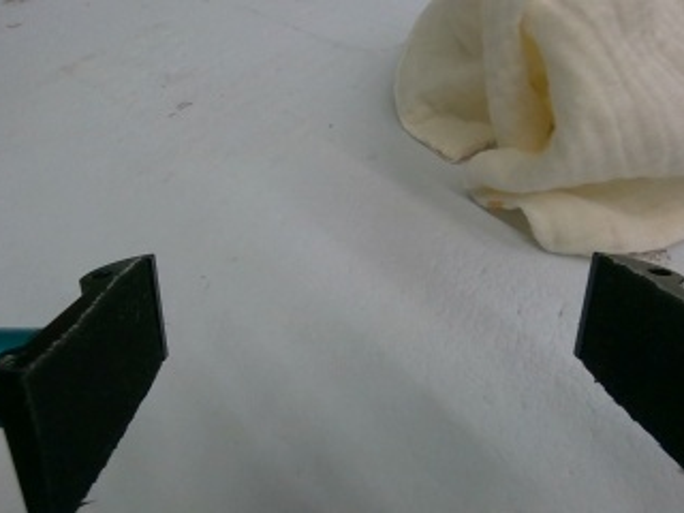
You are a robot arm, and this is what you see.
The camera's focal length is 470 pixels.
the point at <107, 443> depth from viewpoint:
7 cm
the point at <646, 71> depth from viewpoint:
14 cm
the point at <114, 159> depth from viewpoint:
22 cm
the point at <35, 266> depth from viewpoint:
18 cm
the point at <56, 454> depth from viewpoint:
6 cm
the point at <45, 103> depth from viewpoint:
25 cm
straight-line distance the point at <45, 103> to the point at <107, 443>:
25 cm
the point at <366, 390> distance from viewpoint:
14 cm
